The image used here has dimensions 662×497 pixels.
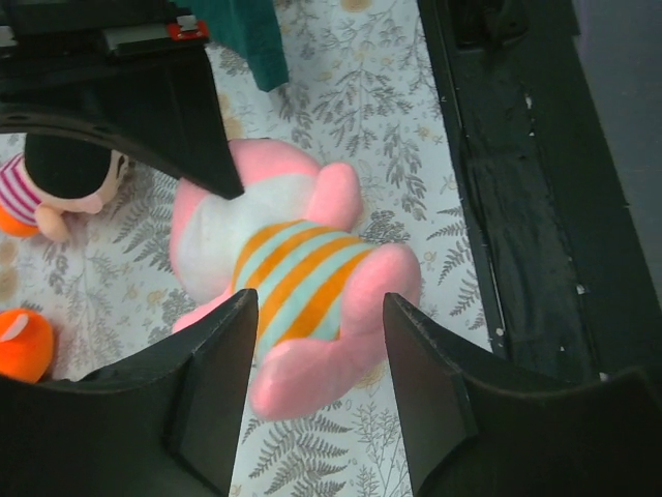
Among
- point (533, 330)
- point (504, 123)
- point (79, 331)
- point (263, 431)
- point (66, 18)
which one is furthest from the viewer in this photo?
point (79, 331)

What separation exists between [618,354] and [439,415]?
32.6 cm

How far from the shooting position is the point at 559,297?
342 mm

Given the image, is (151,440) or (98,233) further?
(98,233)

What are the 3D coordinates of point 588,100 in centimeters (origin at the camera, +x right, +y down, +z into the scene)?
(25.0, -14.3, 37.8)

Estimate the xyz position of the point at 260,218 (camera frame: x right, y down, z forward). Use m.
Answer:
(-0.035, -0.019, 0.226)

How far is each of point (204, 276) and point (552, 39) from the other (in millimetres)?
411

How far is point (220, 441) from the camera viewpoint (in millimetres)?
101

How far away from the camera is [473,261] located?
0.366m

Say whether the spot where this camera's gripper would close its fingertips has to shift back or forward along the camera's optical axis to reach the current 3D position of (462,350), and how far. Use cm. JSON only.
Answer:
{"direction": "back", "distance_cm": 5.8}

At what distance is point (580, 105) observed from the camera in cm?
37.9

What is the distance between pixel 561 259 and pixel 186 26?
334 mm

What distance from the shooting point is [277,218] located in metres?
0.226

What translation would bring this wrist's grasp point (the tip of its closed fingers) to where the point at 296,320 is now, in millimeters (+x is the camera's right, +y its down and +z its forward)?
(-11, 13, 34)

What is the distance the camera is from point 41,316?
416 millimetres

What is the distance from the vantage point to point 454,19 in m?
0.431

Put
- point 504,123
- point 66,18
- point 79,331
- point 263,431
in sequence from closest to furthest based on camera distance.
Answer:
point 66,18 < point 263,431 < point 504,123 < point 79,331

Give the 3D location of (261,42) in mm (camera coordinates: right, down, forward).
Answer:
(-57, -194, 375)

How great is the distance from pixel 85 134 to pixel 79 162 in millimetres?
232

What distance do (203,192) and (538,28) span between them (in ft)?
1.270

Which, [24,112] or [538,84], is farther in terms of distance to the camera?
[538,84]

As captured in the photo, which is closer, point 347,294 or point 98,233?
point 347,294

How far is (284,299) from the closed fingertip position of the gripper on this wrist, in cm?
4.3

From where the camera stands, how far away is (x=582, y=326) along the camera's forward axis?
1.093 feet

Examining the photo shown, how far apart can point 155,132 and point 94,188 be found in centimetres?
23.7

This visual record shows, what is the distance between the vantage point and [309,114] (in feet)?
1.442

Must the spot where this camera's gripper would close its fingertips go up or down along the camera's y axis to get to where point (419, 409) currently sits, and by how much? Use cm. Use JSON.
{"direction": "down", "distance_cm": 2.0}
